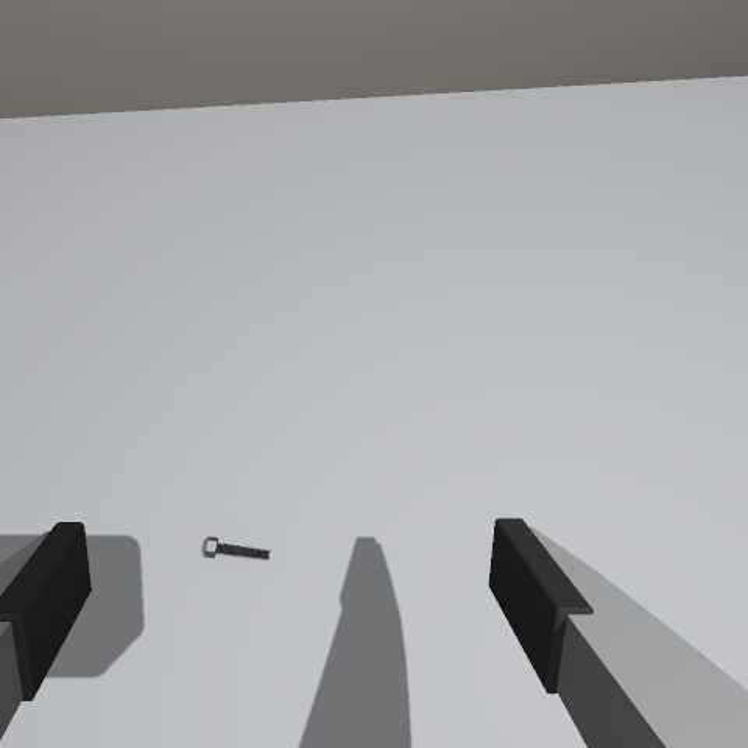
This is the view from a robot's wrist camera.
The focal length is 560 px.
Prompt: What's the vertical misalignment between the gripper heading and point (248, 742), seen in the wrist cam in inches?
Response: 3.4 down

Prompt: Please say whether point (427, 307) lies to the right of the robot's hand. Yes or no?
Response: yes

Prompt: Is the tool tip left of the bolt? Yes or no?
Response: no

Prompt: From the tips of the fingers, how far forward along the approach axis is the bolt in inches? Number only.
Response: 2.5

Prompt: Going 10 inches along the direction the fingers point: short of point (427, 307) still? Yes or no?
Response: no

